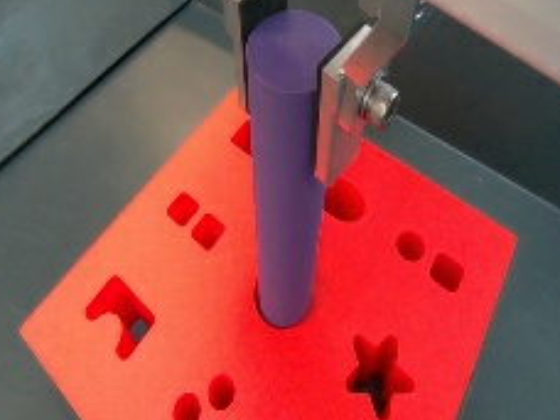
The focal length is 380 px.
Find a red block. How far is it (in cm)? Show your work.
Position in the image: (155, 337)
Edges: (76, 265), (463, 400)
Size in pixels = √((463 − 76)² + (400 − 265)²) = 410 px
Actual size ≈ 24.3 cm
Depth = focal length × actual size / size in pixels = 380 × 24.3 / 410 = 22.5 cm
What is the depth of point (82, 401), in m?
0.21
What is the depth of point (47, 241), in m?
0.32
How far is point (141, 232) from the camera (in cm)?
26.2
